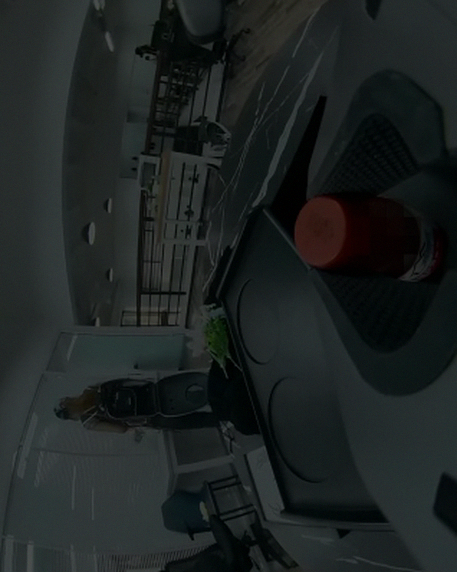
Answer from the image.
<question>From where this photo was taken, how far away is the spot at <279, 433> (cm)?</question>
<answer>Roughly 17.7 cm.</answer>
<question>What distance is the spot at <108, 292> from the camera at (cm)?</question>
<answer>Roughly 488.9 cm.</answer>
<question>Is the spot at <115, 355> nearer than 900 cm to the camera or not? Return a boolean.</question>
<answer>True</answer>
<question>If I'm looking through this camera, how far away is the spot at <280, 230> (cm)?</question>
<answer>Roughly 17.7 cm.</answer>
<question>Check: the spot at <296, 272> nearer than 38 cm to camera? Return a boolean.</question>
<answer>True</answer>
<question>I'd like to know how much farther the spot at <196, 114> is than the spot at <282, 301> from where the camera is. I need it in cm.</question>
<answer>Roughly 260.5 cm.</answer>
